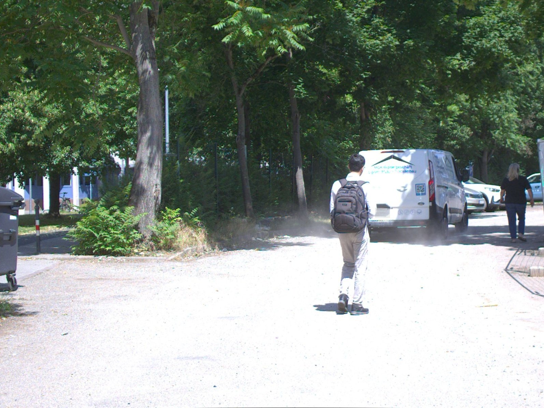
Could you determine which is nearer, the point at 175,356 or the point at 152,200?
the point at 175,356

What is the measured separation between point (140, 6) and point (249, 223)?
633 cm

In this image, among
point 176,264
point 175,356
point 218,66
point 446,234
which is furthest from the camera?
point 218,66

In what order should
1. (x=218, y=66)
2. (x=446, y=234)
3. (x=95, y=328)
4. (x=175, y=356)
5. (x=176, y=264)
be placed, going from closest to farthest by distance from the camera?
(x=175, y=356)
(x=95, y=328)
(x=176, y=264)
(x=446, y=234)
(x=218, y=66)

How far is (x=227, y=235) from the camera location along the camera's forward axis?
23952mm

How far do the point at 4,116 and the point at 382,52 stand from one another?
489 inches

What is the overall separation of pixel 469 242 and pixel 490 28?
1097cm

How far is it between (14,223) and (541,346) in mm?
7793

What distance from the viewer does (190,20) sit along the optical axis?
2459 centimetres

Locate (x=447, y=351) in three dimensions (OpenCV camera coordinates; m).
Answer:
(1.58, 1.32, 10.46)

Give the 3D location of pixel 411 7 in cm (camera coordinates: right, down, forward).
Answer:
(383, -534, 3184)

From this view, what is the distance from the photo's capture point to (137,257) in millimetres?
20534

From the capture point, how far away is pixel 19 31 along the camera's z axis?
22882 mm

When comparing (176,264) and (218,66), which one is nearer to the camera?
(176,264)

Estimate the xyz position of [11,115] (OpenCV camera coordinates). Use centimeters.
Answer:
(-801, -270, 3592)

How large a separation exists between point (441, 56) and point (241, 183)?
869cm

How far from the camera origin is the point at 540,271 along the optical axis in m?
17.3

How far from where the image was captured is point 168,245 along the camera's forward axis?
69.4 ft

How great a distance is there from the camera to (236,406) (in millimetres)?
7975

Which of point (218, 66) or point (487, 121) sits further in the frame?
point (487, 121)

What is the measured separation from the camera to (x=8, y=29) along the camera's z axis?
2133 centimetres

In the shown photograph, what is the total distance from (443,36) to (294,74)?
4.53 metres

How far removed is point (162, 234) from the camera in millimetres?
21220
